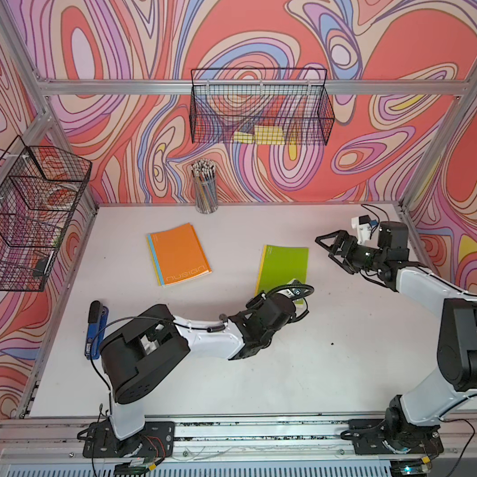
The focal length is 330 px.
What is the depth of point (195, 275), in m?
0.997
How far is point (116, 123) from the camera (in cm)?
101.2
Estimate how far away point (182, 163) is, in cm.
112.7
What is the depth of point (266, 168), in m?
1.155
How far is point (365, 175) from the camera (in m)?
1.169
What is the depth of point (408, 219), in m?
1.247
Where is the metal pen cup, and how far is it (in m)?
(206, 180), 1.090 m
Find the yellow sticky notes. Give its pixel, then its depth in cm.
(270, 136), 84.1 cm
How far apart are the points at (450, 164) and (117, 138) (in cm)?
105.7
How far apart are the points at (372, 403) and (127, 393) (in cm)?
62.0
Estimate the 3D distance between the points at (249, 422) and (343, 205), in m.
0.829
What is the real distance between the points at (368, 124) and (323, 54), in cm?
27.2
